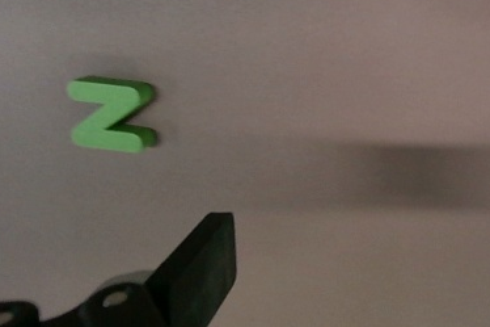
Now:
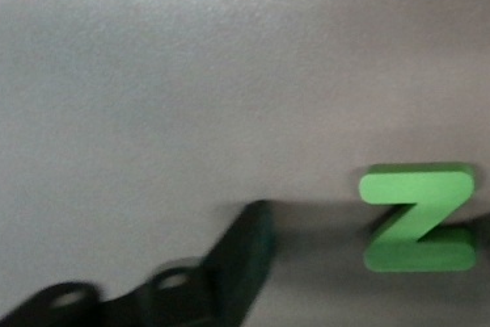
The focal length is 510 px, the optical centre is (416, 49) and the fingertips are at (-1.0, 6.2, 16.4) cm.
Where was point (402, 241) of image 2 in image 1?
[95, 128]
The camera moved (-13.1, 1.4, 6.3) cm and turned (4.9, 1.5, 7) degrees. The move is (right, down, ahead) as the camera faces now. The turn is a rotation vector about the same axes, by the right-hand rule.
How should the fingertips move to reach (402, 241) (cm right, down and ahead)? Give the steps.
In image 1: (95, 128)
Lens distortion: small
Without the rotation = (95, 128) rotated by (-4.9, -1.5, -7) degrees = (84, 216)
Shift in x = 84 − 402 = -318 px
Pixels from centre = 84 − 416 = -332 px
Depth = (focal length × move right − pixels from centre × move ahead) / shift = (510 × (-13.1) − (-332) × 6.3) / (-318) = (-6681 − (-2091.6)) / (-318) = -4589.4 / (-318) = 14.4 cm
Right of the camera = (x − centre x) × depth / focal length = (402 − 416) × 14.4 / 510 = -0.4 cm
Down from the camera = (y − centre y) × depth / focal length = (241 − 49) × 14.4 / 510 = 5.4 cm
From the fingertips = (right, down, depth) − fingertips = (-0.4, 5.4, 14.4) − (-1.0, 6.2, 16.4) = (0.6, -0.8, -2.0) cm
Between the fingers? yes
